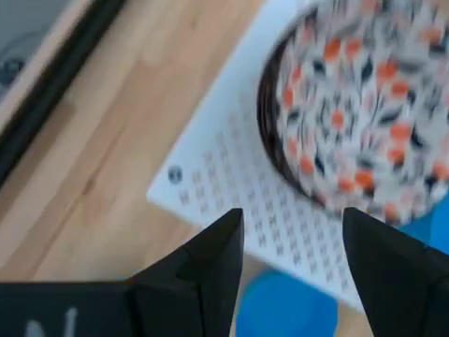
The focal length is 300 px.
> Where does the floral mini bowl at pixel (366, 98) sit laterally compared with the fingertips, in millimetres?
48 millimeters right
> image from the wrist: is it up or down to get on the bright blue mini bowl at pixel (285, 310)
down
> Under 200 millimeters from my fingertips to the white perforated board at pixel (216, 177)? (yes/no)
yes
> What distance separates the bright blue mini bowl at pixel (285, 310) from the camera, in millimetres?
374 millimeters
> According to the camera on the gripper, do we move up or down to point at the floral mini bowl at pixel (366, 98)?
up
> How far does the hand have to reach forward to get level with the floral mini bowl at pixel (366, 98), in millimetres?
87 millimeters
